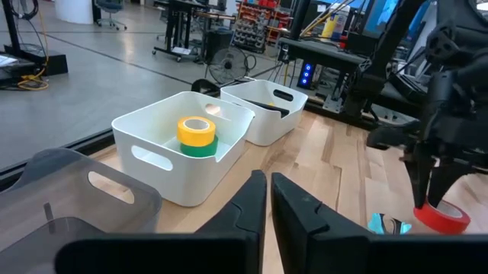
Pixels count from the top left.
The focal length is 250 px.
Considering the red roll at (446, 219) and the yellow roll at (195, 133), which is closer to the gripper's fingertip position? the yellow roll
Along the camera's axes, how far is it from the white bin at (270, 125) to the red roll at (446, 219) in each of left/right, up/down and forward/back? 214 mm right, 131 mm down, 162 mm back
